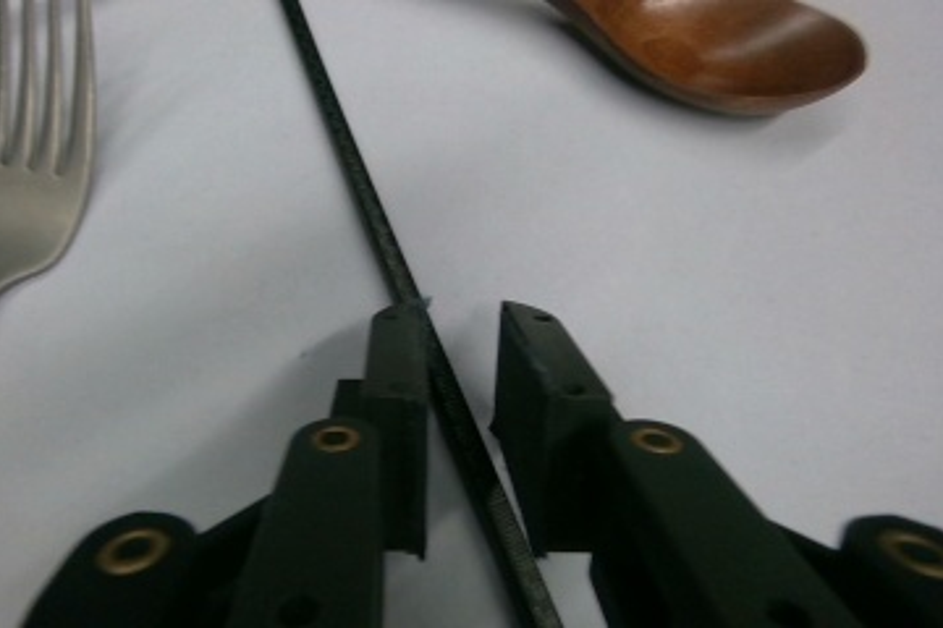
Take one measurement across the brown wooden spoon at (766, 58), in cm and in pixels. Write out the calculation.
Actual span ~ 6.1 cm
Edge pixels: (609, 58), (865, 58)
Span in the image = 865 - 609 = 256 px
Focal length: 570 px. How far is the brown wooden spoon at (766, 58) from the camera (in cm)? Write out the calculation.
Depth = focal length * actual span / span in the image = 570 * 6.1 / 256 = 13.6 cm
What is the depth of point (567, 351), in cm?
8.2
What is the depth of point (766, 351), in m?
0.127
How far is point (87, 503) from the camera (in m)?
0.105
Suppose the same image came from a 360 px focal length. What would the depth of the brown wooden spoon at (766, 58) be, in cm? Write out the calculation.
Depth = focal length * actual span / span in the image = 360 * 6.1 / 256 = 8.6 cm
